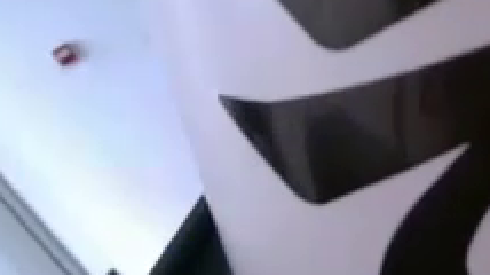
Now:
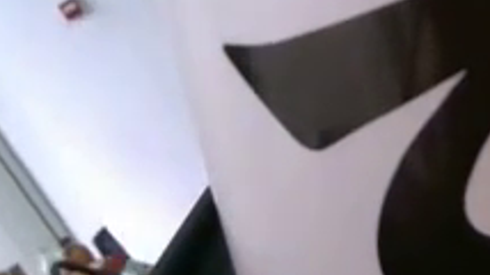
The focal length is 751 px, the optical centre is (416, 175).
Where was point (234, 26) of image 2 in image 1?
moved
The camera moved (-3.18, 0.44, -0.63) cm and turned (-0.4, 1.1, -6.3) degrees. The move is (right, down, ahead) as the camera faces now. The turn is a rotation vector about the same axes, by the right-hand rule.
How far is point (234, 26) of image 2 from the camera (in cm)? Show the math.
Same point in image 1: it moved, so can't triangulate
Estimated depth: about 6.1 cm
